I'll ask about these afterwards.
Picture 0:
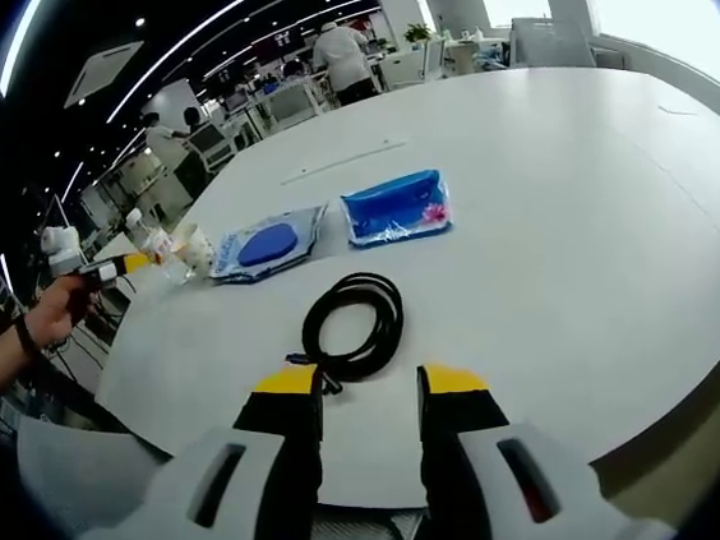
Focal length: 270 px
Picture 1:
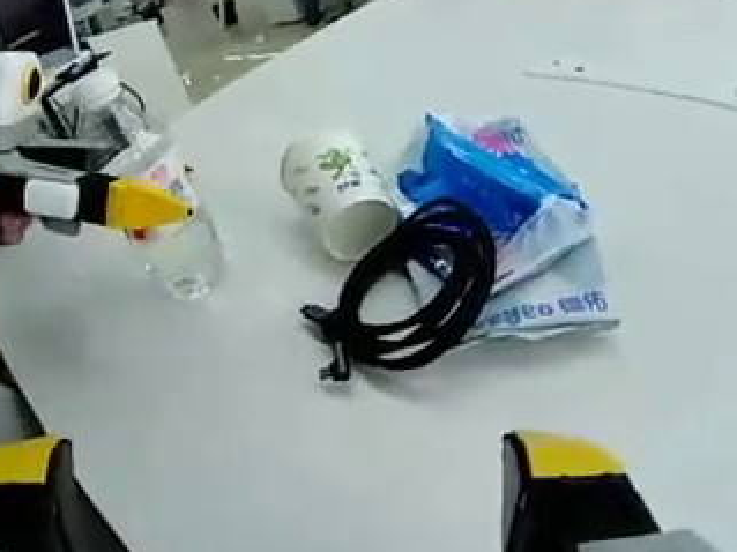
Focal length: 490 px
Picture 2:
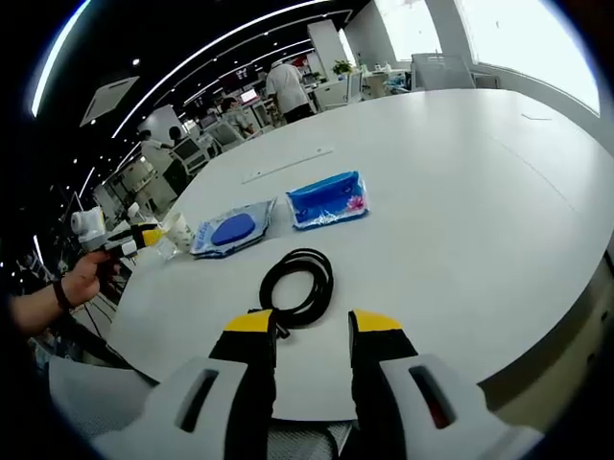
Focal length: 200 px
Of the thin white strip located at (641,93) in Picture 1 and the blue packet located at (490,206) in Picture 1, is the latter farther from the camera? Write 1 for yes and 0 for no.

0

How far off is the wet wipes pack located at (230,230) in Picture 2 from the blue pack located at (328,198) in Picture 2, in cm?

21.2

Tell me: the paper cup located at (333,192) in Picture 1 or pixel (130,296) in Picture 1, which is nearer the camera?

paper cup located at (333,192) in Picture 1

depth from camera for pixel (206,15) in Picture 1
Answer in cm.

424.9

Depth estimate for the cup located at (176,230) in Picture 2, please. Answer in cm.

38.8

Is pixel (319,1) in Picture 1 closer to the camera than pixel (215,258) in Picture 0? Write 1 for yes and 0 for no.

0

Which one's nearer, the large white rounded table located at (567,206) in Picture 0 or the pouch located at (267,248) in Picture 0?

large white rounded table

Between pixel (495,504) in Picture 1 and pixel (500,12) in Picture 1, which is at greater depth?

pixel (500,12) in Picture 1

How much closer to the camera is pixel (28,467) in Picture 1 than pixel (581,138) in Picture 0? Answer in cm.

24.4

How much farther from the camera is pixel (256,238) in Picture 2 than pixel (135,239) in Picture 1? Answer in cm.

6.3

